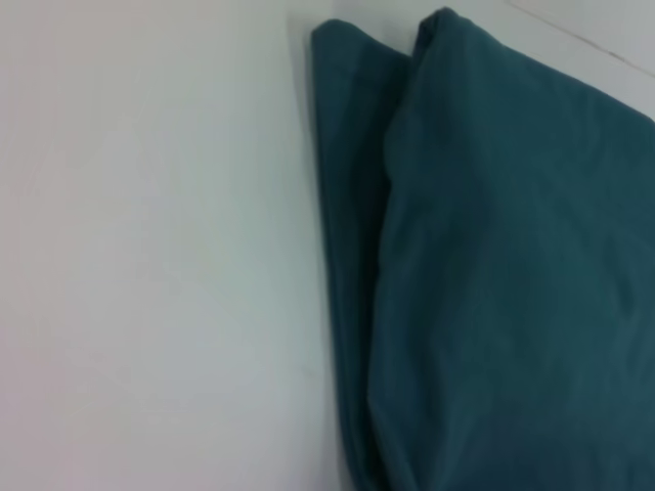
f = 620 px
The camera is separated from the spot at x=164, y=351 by 19.6 centimetres.
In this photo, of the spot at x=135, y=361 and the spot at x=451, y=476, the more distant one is the spot at x=451, y=476.
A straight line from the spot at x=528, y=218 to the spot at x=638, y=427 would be 10.4 centimetres long.
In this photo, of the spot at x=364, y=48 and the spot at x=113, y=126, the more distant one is the spot at x=364, y=48.
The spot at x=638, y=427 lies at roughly 26.9 centimetres from the camera.
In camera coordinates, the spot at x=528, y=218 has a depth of 25.3 centimetres.
